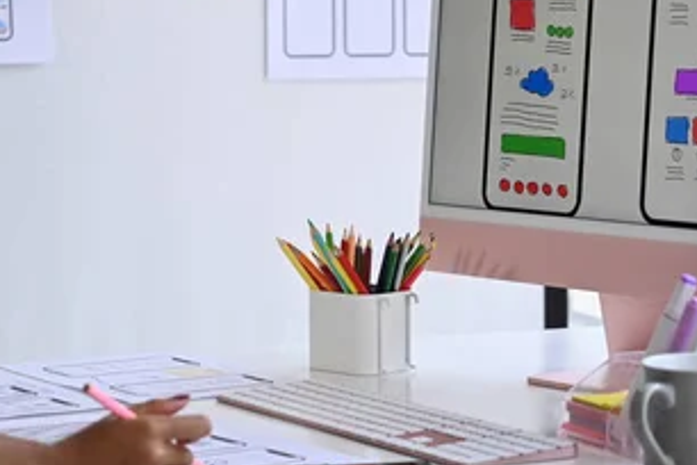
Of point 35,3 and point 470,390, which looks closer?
point 470,390

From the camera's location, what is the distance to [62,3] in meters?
2.85

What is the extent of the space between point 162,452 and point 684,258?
593 millimetres

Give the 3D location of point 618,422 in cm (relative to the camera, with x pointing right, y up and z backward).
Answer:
(21, -15, -146)

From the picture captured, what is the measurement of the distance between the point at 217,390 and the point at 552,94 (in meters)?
0.42

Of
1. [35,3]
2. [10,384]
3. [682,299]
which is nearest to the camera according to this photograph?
[682,299]

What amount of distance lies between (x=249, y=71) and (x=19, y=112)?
37 cm

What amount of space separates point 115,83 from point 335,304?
1.15 meters

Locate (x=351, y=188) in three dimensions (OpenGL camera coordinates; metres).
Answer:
(0.01, 0.07, -3.01)

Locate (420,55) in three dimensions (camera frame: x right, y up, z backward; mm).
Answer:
(116, 287, -3046)

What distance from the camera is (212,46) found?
9.60 ft

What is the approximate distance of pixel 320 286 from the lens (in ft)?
6.08

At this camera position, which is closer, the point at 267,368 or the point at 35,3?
the point at 267,368

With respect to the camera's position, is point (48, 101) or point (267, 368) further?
point (48, 101)

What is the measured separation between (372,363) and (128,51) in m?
1.19

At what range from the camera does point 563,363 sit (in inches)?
74.7

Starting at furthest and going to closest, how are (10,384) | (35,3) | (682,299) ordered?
(35,3) > (10,384) > (682,299)

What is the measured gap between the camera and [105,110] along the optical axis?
9.47 feet

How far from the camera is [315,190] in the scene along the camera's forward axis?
2992 mm

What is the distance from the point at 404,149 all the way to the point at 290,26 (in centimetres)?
28

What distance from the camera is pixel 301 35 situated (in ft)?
9.71

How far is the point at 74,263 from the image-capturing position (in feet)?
9.54

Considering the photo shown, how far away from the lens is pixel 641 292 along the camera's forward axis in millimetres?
1717
